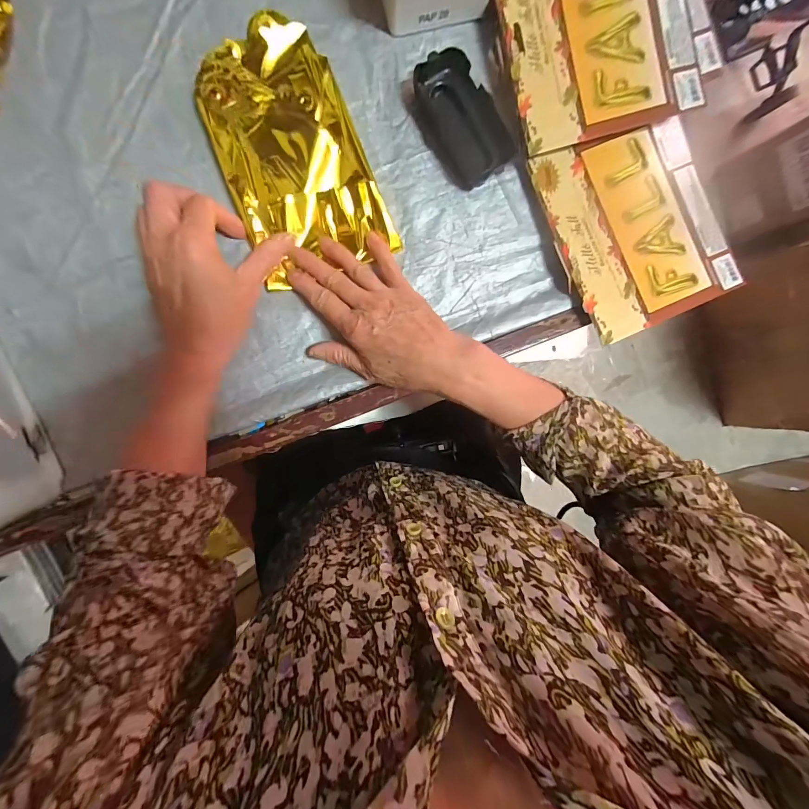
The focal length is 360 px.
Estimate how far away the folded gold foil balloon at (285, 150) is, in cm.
32.2
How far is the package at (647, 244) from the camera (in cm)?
34.6
